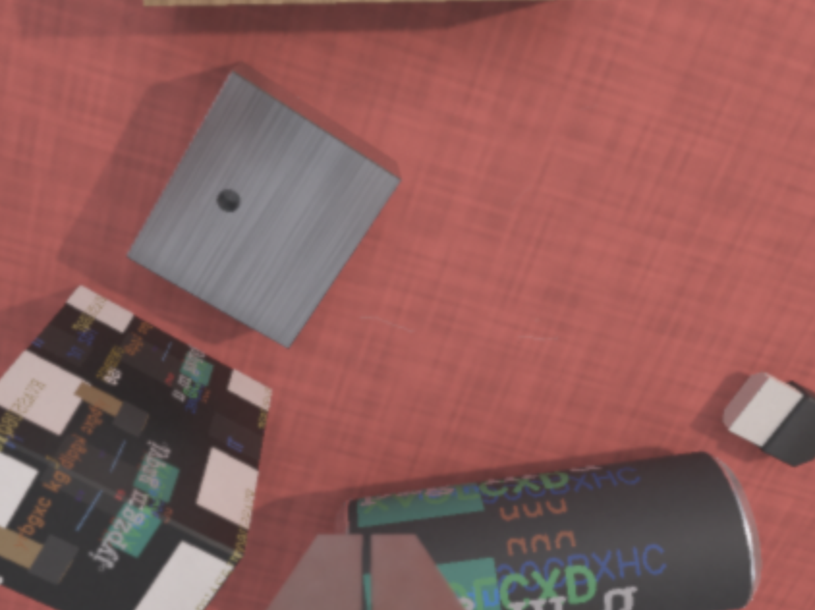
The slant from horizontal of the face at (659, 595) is 4 degrees.
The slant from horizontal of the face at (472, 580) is 27 degrees.
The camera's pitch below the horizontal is 68 degrees.
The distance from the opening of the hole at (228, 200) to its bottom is 13 mm.
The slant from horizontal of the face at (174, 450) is 90 degrees.
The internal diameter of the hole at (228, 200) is 7 mm.
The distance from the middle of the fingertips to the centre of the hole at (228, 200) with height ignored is 40 mm.
